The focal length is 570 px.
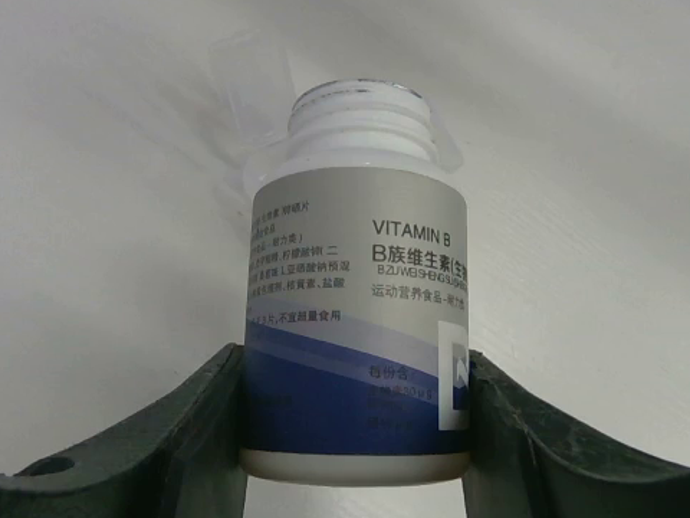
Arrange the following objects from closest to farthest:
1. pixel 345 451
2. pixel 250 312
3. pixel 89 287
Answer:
pixel 345 451 < pixel 250 312 < pixel 89 287

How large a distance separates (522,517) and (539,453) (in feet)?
0.04

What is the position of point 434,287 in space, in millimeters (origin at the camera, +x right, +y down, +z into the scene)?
(18, 6, 110)

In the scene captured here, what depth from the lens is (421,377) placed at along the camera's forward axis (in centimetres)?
10.3

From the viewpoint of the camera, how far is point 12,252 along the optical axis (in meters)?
0.21

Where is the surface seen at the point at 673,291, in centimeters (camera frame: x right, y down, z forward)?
(16.7, 1.6, 27.8)

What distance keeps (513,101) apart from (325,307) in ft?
0.72

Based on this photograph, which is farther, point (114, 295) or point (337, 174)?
point (114, 295)

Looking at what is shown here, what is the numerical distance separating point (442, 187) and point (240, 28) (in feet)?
0.58

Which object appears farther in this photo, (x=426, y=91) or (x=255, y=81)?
(x=426, y=91)

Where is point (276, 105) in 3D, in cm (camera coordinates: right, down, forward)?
(-2.9, -6.6, 25.1)

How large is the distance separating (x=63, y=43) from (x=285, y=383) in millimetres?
197

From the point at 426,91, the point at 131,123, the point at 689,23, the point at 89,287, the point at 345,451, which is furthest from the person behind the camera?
the point at 689,23

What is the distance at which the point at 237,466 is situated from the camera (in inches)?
4.68

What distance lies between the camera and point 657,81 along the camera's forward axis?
12.52 inches

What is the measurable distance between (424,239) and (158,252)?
0.453 feet

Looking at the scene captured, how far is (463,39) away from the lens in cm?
28.9

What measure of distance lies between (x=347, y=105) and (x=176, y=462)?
80 millimetres

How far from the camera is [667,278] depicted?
28.0cm

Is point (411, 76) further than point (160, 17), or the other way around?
point (411, 76)

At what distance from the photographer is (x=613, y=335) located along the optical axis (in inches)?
10.28

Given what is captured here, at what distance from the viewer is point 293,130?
0.13m

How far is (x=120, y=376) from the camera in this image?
0.665 feet
